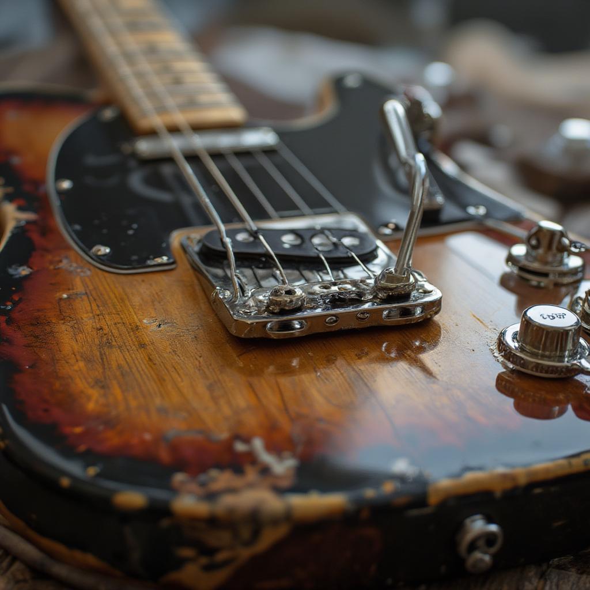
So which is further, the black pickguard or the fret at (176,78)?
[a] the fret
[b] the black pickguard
a

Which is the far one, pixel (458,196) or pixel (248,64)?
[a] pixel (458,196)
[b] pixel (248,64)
b

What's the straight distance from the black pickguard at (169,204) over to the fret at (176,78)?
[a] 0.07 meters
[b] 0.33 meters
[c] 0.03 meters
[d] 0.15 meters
d

